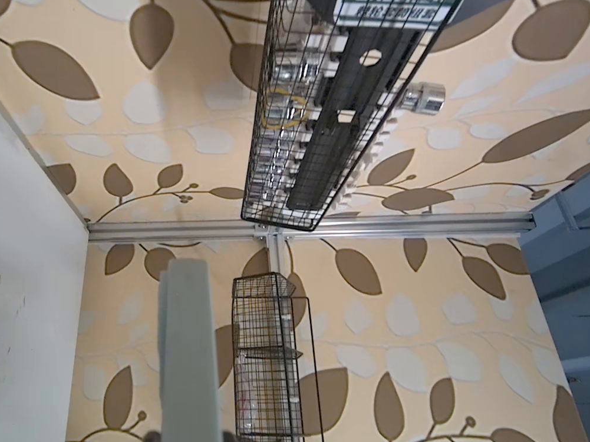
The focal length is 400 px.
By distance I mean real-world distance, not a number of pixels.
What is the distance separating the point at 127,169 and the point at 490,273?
0.773 meters

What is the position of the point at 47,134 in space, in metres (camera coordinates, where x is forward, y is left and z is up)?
(0.531, 0.377, 0.126)

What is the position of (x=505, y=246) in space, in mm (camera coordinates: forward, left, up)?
(991, -426, -53)

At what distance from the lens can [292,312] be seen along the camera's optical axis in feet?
2.670

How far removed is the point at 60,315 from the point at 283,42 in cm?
57.1

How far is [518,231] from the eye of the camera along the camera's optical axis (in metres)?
0.992

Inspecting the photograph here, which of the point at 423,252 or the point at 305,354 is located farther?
the point at 423,252

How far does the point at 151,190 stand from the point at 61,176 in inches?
6.56

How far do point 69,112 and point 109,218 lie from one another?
328 millimetres

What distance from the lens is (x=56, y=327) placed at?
1.916 feet

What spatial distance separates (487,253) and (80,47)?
885 mm

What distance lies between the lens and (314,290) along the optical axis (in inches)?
34.20

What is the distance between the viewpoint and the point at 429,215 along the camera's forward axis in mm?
950

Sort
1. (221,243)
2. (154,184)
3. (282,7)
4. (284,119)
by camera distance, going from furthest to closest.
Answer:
(221,243), (154,184), (284,119), (282,7)

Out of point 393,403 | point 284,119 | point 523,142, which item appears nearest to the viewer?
point 284,119

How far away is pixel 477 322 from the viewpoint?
906 millimetres

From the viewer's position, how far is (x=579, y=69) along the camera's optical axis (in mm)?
609

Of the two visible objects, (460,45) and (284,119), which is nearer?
(284,119)

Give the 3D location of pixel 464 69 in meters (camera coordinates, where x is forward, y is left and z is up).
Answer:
(0.572, -0.199, 0.177)

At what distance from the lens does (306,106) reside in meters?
0.326

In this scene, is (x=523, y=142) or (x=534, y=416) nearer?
(x=523, y=142)

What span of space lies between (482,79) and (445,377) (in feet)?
1.702

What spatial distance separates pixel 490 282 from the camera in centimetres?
94.8
